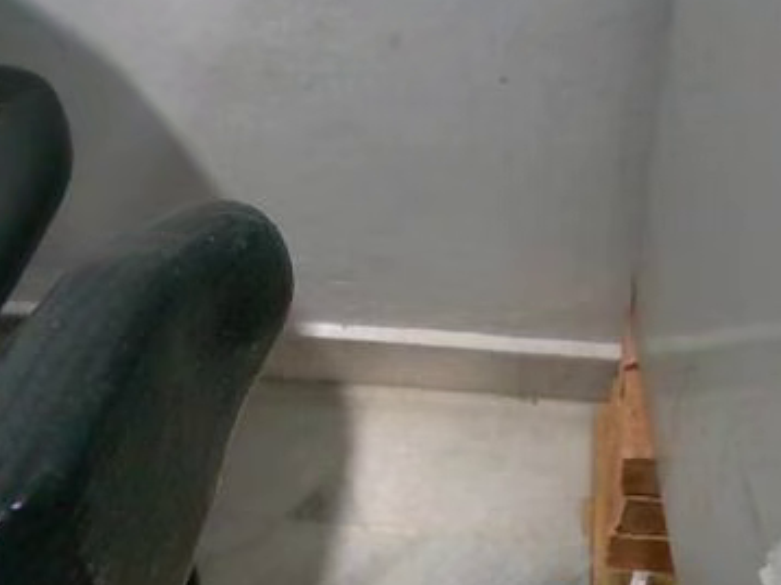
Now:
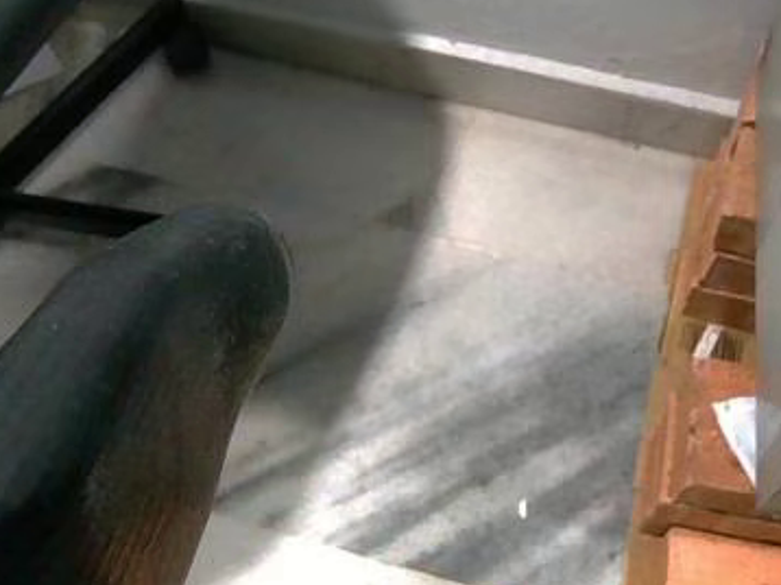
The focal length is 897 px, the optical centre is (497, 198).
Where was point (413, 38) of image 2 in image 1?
[306, 327]
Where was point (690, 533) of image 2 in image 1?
out of view
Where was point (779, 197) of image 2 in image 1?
[672, 432]
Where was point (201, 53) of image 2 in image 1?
hidden
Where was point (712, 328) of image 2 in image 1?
[638, 575]
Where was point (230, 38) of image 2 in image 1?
hidden
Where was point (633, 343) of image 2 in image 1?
out of view
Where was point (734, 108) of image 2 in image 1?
[616, 351]
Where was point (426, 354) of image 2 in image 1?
out of view
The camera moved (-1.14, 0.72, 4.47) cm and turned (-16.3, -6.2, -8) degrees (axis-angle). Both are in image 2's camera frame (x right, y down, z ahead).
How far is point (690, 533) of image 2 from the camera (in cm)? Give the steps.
In image 1: out of view, so can't triangulate
Depth ≈ 68.8 cm
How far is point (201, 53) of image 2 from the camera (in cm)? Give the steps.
In image 1: hidden, so can't triangulate
Depth ≈ 98.5 cm
